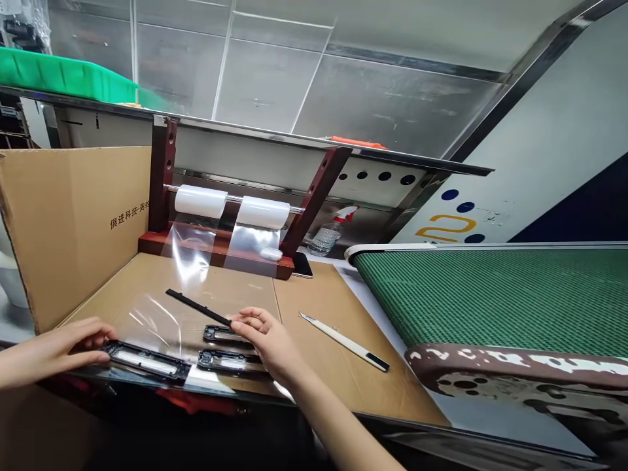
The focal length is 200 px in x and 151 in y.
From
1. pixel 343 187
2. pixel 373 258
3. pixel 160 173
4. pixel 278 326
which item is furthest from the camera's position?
pixel 343 187

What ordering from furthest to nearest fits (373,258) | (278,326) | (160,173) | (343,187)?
1. (343,187)
2. (373,258)
3. (160,173)
4. (278,326)

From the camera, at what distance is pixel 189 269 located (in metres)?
0.36

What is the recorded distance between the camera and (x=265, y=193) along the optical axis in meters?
0.72

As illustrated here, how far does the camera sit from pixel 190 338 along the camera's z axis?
27.2 cm

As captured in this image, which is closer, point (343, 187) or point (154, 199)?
point (154, 199)

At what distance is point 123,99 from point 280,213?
0.54 m

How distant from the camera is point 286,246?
557 millimetres

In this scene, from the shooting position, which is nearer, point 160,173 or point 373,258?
point 160,173

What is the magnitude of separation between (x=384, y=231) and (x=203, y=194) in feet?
2.09

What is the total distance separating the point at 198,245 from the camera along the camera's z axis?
419 mm

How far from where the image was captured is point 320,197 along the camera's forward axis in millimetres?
486

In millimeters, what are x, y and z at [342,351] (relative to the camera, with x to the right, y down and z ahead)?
(42, 258, 396)

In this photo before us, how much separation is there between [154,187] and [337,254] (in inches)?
25.99

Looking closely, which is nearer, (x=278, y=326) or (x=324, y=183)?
(x=278, y=326)

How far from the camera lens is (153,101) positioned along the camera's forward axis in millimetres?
421

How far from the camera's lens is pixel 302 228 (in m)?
0.52

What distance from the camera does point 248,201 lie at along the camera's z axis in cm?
44.9

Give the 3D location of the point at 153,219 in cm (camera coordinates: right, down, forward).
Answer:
(-39.4, -5.3, 41.9)

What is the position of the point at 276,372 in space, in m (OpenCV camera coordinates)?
(-0.042, 0.213, 0.246)

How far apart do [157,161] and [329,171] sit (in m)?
0.36

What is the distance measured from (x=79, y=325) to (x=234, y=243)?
317mm

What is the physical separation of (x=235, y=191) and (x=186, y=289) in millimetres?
443
